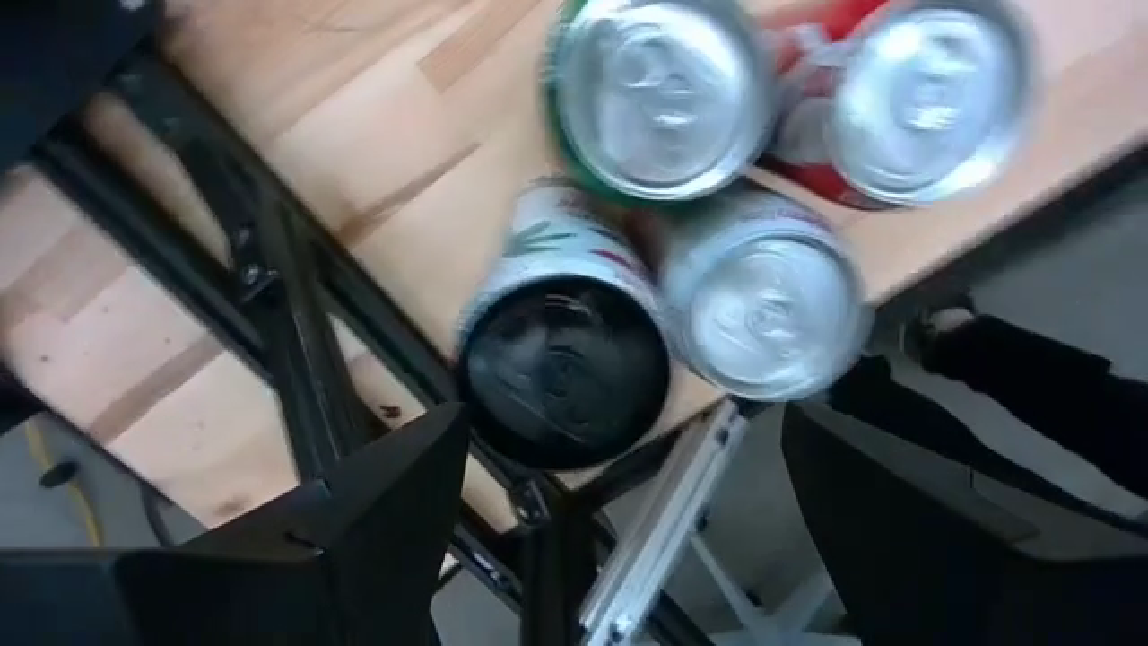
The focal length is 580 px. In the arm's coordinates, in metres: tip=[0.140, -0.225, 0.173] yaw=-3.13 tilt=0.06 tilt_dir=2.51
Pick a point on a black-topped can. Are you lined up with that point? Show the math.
Black-topped can: at (565, 368)
Spot straight below the gripper: (612, 352)
Gap right in the picture ≈ -0.011 m
Gap up in the picture ≈ -0.004 m
Picture right, in the arm's axes = (cos(yaw), sin(yaw)) = (cos(-3.13), sin(-3.13)) = (-1.000, -0.012)
Picture up, in the arm's axes = (-sin(yaw), cos(yaw)) = (0.012, -1.000)
Move = gap right * picture right + gap up * picture up = -0.011 * (-1.000, -0.012) + (-0.004) * (0.012, -1.000) = (0.011, 0.004) m
Target = tip + move = (0.140, -0.225) + (0.011, 0.004) = (0.151, -0.221) m
Length of the move = sqrt(0.011^2 + 0.004^2) = 0.012 m
Lined up (within 0.02 m)? 0.012 < 0.02, so yes
